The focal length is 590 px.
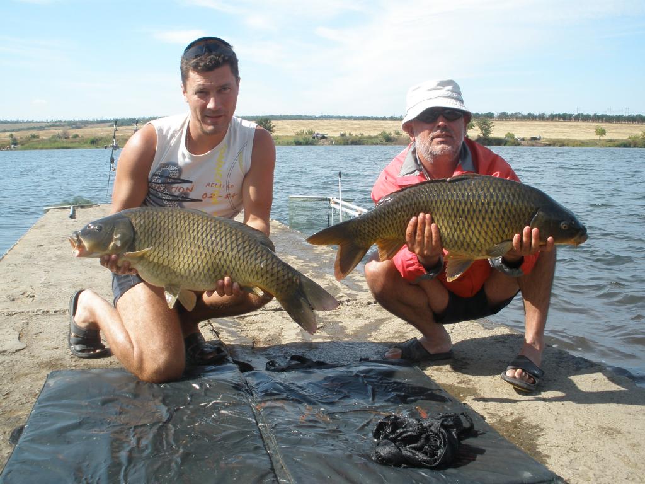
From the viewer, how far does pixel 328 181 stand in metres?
22.0

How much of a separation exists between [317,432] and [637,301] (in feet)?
16.7

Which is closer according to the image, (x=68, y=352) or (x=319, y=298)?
(x=319, y=298)

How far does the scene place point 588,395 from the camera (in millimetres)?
2811

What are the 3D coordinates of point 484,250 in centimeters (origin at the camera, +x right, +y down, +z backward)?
(76, 4, -275)

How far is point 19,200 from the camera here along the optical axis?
691 inches

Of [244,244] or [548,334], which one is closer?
[244,244]

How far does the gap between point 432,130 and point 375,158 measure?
34822 mm

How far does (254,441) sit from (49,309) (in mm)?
2539

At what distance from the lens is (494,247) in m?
2.73

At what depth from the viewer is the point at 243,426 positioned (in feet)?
7.25

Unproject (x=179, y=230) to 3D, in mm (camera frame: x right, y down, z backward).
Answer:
(-632, -51, -2584)

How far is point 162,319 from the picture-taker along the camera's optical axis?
2900 mm

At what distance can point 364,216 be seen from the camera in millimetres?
2855

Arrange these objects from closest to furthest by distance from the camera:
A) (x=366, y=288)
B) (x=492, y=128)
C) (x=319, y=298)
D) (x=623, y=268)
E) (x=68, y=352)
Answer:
(x=319, y=298) → (x=68, y=352) → (x=366, y=288) → (x=623, y=268) → (x=492, y=128)

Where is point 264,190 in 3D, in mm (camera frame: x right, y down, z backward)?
(-330, -291, -3320)

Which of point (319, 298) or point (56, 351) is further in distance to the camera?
point (56, 351)

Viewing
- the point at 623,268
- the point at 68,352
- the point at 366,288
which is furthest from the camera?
the point at 623,268

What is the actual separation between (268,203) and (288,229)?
16.1 ft

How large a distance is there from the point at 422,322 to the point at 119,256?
166cm

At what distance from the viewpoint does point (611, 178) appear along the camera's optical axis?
68.8 ft

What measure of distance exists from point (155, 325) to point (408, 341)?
4.53 ft

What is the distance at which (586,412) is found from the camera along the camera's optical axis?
8.59ft
